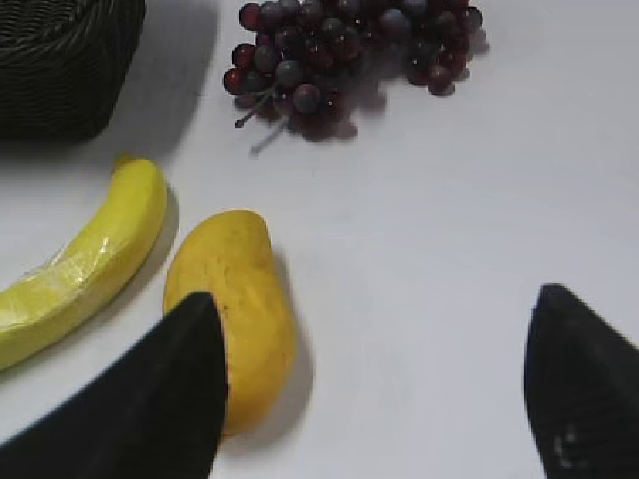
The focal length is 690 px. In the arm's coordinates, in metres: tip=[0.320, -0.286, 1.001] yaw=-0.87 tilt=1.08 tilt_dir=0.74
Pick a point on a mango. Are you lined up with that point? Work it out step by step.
Mango: pixel (237, 308)
Going straight down, the gripper lands: below the image
Error right in the image: about -0.069 m
Error up in the image: about 0.098 m
Image right, in the arm's axes = (cos(yaw), sin(yaw)) = (cos(-0.87), sin(-0.87)) = (0.645, -0.764)
Image up, in the arm's axes = (-sin(yaw), cos(yaw)) = (0.764, 0.645)
Move = error right * image right + error up * image up = -0.069 * (0.645, -0.764) + 0.098 * (0.764, 0.645) = (0.030, 0.116) m
New position = tip + move = (0.320, -0.286) + (0.030, 0.116) = (0.350, -0.170) m
Distance to move = sqrt(0.030^2 + 0.116^2) = 0.120 m
Lined up (within 0.02 m)? 0.120 >= 0.02, so no
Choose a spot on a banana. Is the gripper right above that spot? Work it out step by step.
Banana: pixel (48, 284)
Going straight down, the gripper lands: below the image
Error right in the image: about -0.165 m
Error up in the image: about 0.122 m
Image right, in the arm's axes = (cos(yaw), sin(yaw)) = (cos(-0.87), sin(-0.87)) = (0.645, -0.764)
Image up, in the arm's axes = (-sin(yaw), cos(yaw)) = (0.764, 0.645)
Move = error right * image right + error up * image up = -0.165 * (0.645, -0.764) + 0.122 * (0.764, 0.645) = (-0.013, 0.205) m
New position = tip + move = (0.320, -0.286) + (-0.013, 0.205) = (0.307, -0.081) m
Distance to move = sqrt((-0.013)^2 + 0.205^2) = 0.205 m
Lined up (within 0.02 m)? 0.205 >= 0.02, so no
